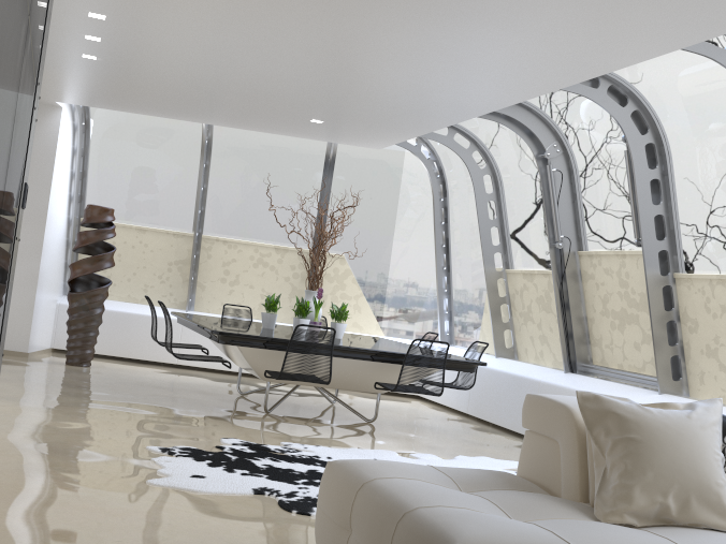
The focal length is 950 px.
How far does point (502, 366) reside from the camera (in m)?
10.3

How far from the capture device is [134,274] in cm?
1235

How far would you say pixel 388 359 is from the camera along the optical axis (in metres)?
8.26

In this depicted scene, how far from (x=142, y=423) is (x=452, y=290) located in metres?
6.01

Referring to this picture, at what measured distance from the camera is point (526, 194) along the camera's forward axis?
33.5 feet

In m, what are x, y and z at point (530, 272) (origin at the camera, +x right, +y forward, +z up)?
(1.80, 10.23, 0.00)

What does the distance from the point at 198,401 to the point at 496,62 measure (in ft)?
14.5

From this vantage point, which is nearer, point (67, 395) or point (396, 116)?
point (67, 395)

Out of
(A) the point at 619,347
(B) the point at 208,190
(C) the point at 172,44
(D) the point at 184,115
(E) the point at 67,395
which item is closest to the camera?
(C) the point at 172,44

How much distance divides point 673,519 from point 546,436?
2.59ft

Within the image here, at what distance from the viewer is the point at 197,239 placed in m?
12.2

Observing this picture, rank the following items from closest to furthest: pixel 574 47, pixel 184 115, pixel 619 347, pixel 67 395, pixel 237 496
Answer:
pixel 237 496 < pixel 574 47 < pixel 67 395 < pixel 619 347 < pixel 184 115

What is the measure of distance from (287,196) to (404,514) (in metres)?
9.20

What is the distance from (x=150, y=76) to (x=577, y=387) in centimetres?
478

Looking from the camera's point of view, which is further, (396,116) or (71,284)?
(71,284)

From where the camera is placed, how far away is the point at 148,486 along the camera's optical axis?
518 cm

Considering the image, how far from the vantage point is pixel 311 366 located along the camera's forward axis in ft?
25.2

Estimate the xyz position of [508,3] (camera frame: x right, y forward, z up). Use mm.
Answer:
(807, 5295, 1488)

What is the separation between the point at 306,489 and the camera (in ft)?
18.4

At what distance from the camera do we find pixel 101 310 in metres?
10.8

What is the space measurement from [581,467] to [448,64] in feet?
12.1

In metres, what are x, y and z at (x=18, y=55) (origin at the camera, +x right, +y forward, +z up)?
(-0.58, 1.61, 0.36)
